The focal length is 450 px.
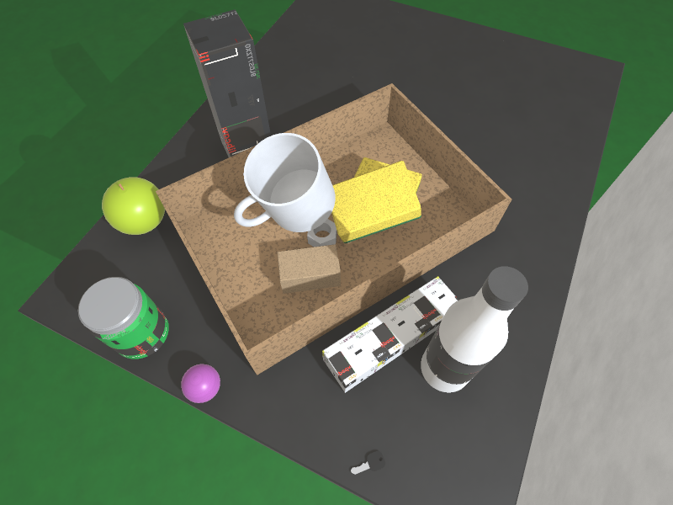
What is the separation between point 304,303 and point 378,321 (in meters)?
0.106

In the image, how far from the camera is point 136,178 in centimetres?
60.3

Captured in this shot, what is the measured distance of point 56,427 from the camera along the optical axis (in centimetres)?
138.3

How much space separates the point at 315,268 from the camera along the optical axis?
22.10 inches

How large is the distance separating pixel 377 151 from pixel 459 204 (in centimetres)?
15.5

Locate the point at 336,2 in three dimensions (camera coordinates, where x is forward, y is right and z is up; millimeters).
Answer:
(914, 1, 512)

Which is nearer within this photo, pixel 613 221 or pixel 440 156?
pixel 440 156

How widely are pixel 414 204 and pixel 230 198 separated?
274 mm

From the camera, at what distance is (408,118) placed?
2.230 ft

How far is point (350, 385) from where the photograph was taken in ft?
1.679

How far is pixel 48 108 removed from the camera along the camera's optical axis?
2083 mm

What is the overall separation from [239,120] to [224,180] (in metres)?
0.085

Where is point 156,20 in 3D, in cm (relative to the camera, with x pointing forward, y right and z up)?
(241.2, -97.4, 125.1)

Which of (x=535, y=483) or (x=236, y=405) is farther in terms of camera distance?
(x=535, y=483)

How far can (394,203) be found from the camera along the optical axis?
1.896ft

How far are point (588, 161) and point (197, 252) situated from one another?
61.0cm

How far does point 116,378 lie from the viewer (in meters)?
1.458

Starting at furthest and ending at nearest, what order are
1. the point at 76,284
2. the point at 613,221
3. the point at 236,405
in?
1. the point at 613,221
2. the point at 76,284
3. the point at 236,405

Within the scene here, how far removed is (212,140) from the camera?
2.382 feet

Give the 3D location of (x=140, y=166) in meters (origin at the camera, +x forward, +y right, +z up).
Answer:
(1.904, -0.837, 0.368)

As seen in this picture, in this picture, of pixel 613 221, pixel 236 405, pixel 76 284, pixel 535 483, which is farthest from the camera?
pixel 613 221

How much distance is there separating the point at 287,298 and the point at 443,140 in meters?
0.310

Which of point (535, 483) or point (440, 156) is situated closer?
point (440, 156)
